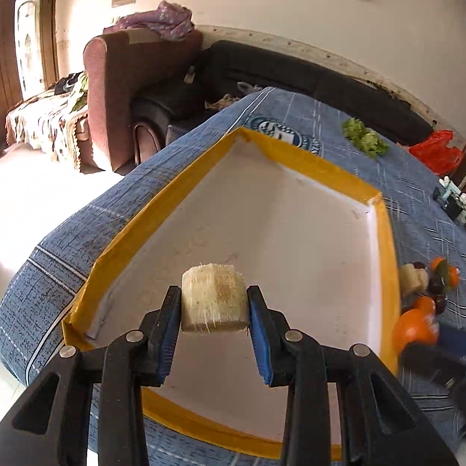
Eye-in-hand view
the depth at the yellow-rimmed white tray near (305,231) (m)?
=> That's 0.238 m.
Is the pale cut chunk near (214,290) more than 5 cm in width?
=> No
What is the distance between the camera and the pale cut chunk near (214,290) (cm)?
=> It's roughly 10.3 cm from the lens.
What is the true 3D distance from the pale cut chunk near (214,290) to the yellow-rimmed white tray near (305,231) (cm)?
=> Close to 17.0 cm.
